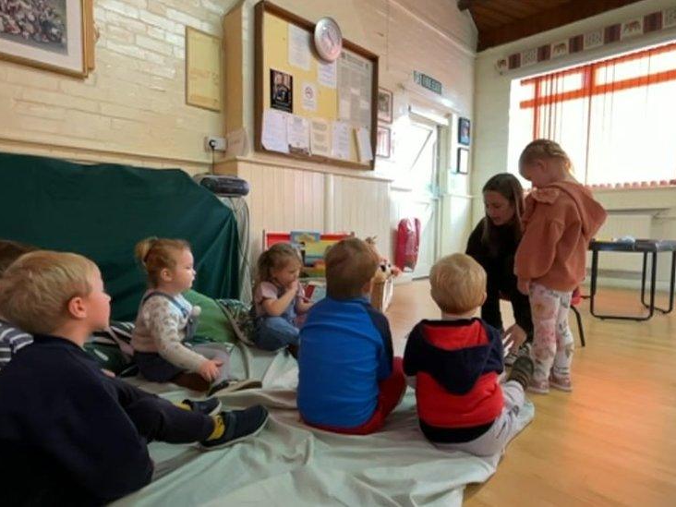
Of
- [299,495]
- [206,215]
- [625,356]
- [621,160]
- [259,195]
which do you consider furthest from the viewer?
[621,160]

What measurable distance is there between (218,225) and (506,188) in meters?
1.69

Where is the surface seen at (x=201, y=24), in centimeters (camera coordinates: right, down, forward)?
(-95, -159, 303)

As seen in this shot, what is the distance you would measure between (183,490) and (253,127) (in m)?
2.67

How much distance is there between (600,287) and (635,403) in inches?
141

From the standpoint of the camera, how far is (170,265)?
1.58 meters

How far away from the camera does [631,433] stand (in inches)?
53.8

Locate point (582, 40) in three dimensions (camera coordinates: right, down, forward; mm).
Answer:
(2752, -2403, 4833)

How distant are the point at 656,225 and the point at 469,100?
108 inches

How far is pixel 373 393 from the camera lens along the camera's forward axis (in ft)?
4.08

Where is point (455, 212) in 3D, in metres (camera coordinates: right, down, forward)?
(1.56, -0.54, 5.72)

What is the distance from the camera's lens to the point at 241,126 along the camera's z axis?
3.11 m

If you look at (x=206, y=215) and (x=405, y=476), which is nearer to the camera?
(x=405, y=476)

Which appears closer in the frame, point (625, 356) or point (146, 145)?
point (625, 356)

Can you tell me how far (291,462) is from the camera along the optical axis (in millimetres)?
1085

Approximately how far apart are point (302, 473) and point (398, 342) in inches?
57.7

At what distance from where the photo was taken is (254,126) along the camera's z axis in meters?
3.18

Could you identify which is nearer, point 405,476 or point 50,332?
point 50,332

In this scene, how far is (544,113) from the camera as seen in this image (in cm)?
530

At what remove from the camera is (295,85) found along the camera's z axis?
3.41 metres

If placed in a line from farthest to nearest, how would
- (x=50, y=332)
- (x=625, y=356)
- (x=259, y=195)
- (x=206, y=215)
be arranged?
(x=259, y=195), (x=206, y=215), (x=625, y=356), (x=50, y=332)

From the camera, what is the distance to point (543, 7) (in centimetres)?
514

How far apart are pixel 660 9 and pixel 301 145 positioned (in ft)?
13.2
